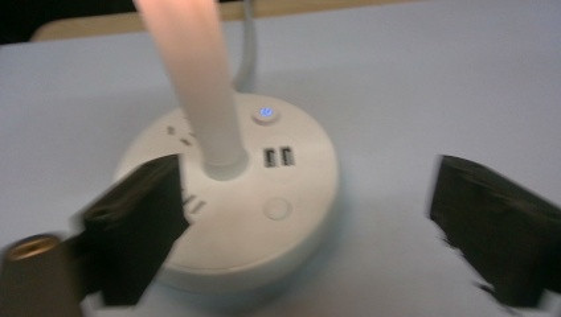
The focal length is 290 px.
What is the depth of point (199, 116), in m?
0.113
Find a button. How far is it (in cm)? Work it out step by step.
Position in the image: (277, 206)
Endpoints: (265, 209), (290, 209)
Size in the image = 290 - 265 = 25 px
True size ≈ 1.2 cm
Depth = focal length * true size / size in the image = 290 * 1.2 / 25 = 13.9 cm
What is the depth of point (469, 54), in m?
0.255
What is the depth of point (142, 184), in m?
0.073
